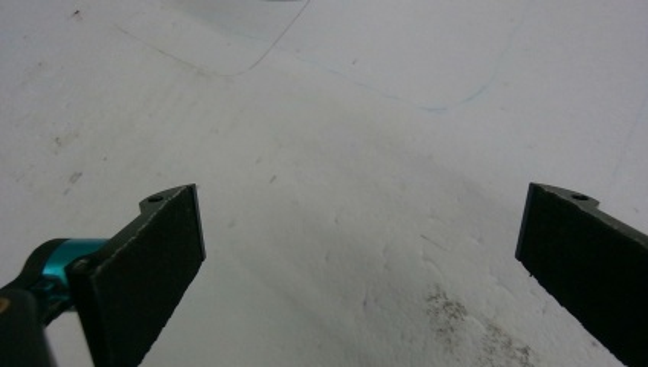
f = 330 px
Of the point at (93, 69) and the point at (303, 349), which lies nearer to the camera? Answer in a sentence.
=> In the comparison between the point at (93, 69) and the point at (303, 349), the closer to the camera is the point at (303, 349).
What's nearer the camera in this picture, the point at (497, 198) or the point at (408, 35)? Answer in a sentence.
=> Between the point at (408, 35) and the point at (497, 198), the nearer to the camera turns out to be the point at (497, 198).
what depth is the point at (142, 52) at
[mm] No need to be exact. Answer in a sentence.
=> The camera depth at the point at (142, 52) is 230 mm.
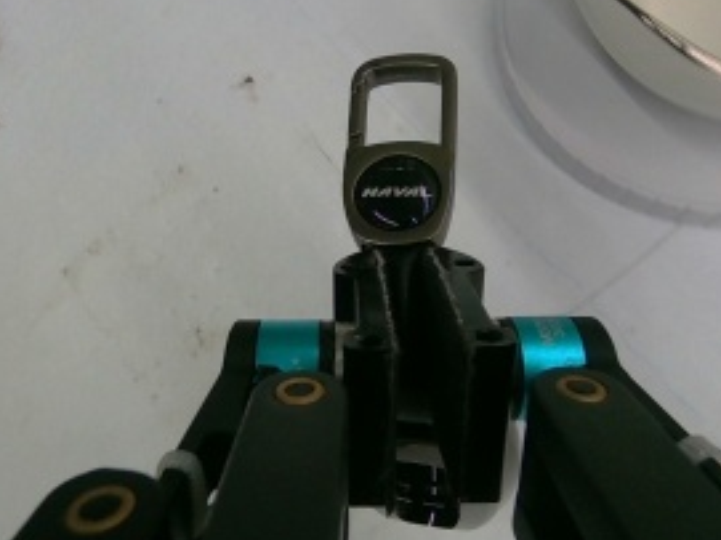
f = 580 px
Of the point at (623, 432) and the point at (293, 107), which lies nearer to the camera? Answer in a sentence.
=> In the comparison between the point at (623, 432) and the point at (293, 107), the closer to the camera is the point at (623, 432).
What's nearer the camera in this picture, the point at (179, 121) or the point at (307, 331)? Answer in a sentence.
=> Between the point at (307, 331) and the point at (179, 121), the nearer to the camera turns out to be the point at (307, 331).
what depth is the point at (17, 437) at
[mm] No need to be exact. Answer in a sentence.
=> The camera depth at the point at (17, 437) is 245 mm.
